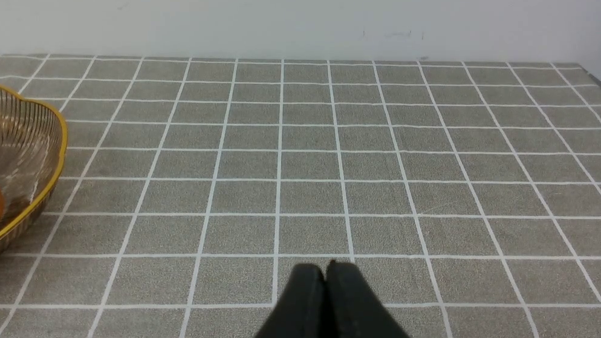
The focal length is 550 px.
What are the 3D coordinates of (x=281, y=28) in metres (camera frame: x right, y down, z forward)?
(-0.020, -0.146, 0.569)

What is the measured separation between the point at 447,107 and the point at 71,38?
389mm

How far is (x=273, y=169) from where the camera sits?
427mm

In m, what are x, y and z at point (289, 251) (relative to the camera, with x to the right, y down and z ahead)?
(-0.007, 0.053, 0.355)

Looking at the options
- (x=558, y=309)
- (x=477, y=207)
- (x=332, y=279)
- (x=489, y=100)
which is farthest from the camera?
(x=489, y=100)

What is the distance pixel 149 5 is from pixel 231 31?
85mm

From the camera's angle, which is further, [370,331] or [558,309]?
[558,309]

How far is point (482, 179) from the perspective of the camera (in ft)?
1.38

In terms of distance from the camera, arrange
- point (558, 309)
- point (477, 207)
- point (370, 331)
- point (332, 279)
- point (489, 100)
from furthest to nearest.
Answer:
point (489, 100), point (477, 207), point (558, 309), point (332, 279), point (370, 331)

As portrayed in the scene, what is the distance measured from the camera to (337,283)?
0.335ft

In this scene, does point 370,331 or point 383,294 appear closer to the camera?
point 370,331

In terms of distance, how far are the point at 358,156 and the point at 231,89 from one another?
0.16 meters

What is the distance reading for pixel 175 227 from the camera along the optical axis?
372mm

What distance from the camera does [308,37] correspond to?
1.886ft

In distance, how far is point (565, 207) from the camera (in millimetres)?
397

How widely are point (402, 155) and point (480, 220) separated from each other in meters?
0.09

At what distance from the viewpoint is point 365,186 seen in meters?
0.41

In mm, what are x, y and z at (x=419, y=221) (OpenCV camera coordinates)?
(83, 37, 381)

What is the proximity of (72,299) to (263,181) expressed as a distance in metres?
0.15

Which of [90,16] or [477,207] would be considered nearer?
[477,207]

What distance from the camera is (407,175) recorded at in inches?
16.70

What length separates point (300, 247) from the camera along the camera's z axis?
1.175 ft

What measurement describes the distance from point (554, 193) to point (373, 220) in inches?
5.63
